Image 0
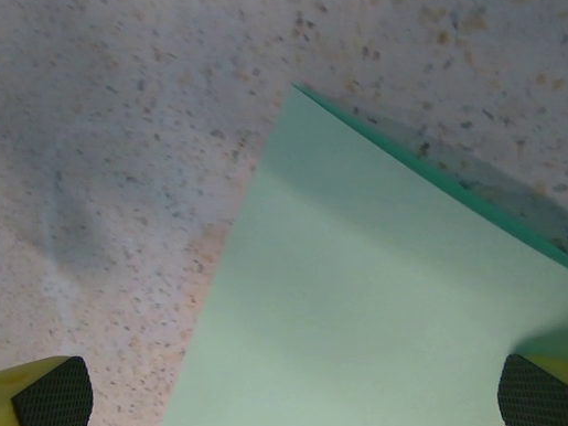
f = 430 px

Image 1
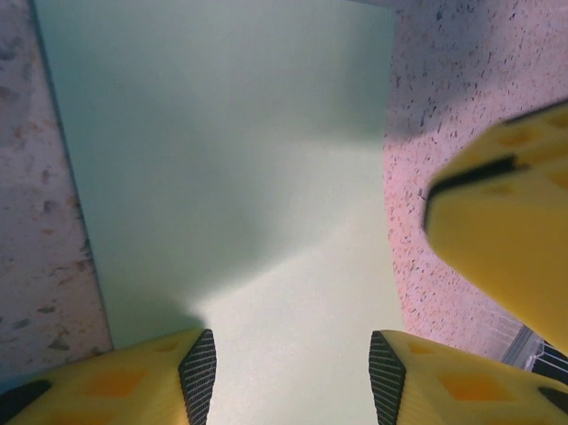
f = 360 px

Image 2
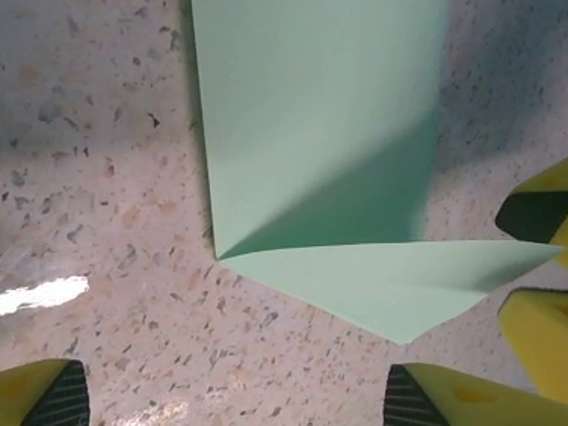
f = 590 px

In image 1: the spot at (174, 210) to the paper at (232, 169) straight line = 1.7 centimetres.
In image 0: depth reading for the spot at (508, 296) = 9.7 centimetres.
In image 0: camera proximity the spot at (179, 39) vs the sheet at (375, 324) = The sheet at (375, 324).
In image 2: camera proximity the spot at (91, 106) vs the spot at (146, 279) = The spot at (91, 106).
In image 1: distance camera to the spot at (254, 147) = 8.8 centimetres.
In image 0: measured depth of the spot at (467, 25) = 9.3 centimetres.
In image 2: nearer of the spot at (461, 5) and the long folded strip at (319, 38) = The long folded strip at (319, 38).
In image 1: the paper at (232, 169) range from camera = 8.5 centimetres.
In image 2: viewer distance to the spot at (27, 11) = 8.3 centimetres.
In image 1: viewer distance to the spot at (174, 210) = 7.7 centimetres.
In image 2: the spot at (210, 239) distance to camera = 13.2 centimetres.
